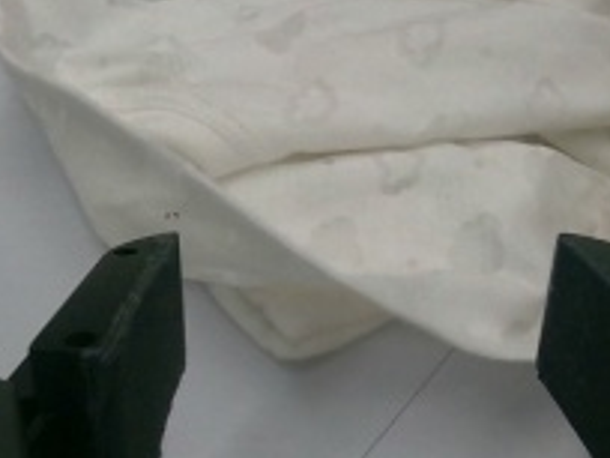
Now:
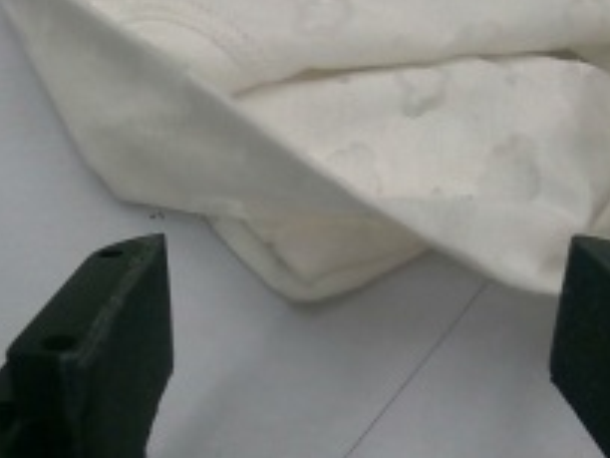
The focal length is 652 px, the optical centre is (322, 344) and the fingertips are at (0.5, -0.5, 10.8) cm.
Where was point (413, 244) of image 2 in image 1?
[383, 313]
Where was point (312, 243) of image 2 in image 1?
[297, 309]
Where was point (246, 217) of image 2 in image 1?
[239, 284]
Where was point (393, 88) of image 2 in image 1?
[373, 169]
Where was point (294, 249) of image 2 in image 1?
[281, 314]
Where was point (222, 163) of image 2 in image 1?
[216, 239]
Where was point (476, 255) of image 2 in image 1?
[441, 325]
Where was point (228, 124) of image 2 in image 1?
[220, 208]
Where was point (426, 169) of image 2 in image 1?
[401, 241]
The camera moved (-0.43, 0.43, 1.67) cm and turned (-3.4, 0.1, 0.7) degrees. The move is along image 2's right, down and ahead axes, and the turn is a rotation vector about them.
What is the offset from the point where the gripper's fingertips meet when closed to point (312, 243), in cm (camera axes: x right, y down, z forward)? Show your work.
Same point in image 1: (297, 309)
Lens distortion: small
Without the rotation = (297, 309) rotated by (3.4, -0.1, -0.7) degrees = (295, 270)
Disparity in y = 270 - 243 = 27 px
Pixels from centre = 270 - 344 = -74 px
Depth = (focal length × move down - pixels from centre × move ahead) / disparity = (652 × 0.43 - (-74) × 1.67) / 27 = (280.36 - (-123.58)) / 27 = 403.94 / 27 = 15.0 cm
Right of the camera = (x - centre x) × depth / focal length = (312 - 322) × 15.0 / 652 = -0.2 cm
Down from the camera = (y - centre y) × depth / focal length = (243 - 344) × 15.0 / 652 = -2.3 cm
From the fingertips = (right, down, depth) - fingertips = (-0.2, -2.3, 15.0) - (0.5, -0.5, 10.8) = (-0.7, -1.8, 4.2) cm
Between the fingers? no
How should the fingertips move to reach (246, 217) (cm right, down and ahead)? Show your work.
Same point in image 1: (239, 284)
Lens distortion: small
Without the rotation = (239, 284) rotated by (3.4, -0.1, -0.7) degrees = (236, 246)
Disparity in y = 246 - 217 = 29 px
Pixels from centre = 246 - 344 = -98 px
Depth = (focal length × move down - pixels from centre × move ahead) / disparity = (652 × 0.43 - (-98) × 1.67) / 29 = (280.36 - (-163.66)) / 29 = 444.02 / 29 = 15.3 cm
Right of the camera = (x - centre x) × depth / focal length = (246 - 322) × 15.3 / 652 = -1.8 cm
Down from the camera = (y - centre y) × depth / focal length = (217 - 344) × 15.3 / 652 = -3.0 cm
From the fingertips = (right, down, depth) - fingertips = (-1.8, -3.0, 15.3) - (0.5, -0.5, 10.8) = (-2.3, -2.5, 4.5) cm
Between the fingers? no
